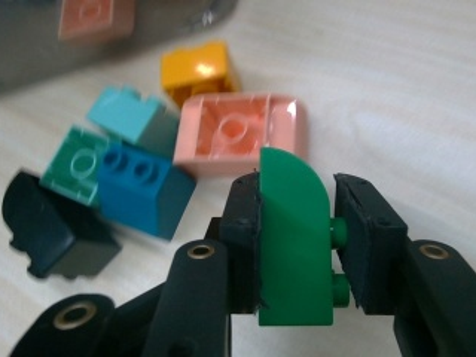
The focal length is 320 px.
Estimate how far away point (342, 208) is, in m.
0.09
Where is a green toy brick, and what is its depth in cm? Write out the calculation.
Location: (69, 177)
Edges: (67, 195), (94, 134)
Size in the image = √((94 − 67)² + (195 − 134)²) = 67 px
True size ≈ 3.2 cm
Depth = focal length × true size ÷ size in the image = 320 × 3.2 ÷ 67 = 15.3 cm
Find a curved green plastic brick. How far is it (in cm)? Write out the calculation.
Location: (296, 284)
Edges: (296, 325), (298, 160)
Size in the image = √((298 − 296)² + (325 − 160)²) = 165 px
True size ≈ 4.4 cm
Depth = focal length × true size ÷ size in the image = 320 × 4.4 ÷ 165 = 8.5 cm
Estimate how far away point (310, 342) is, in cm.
13.1
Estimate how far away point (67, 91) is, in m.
0.20
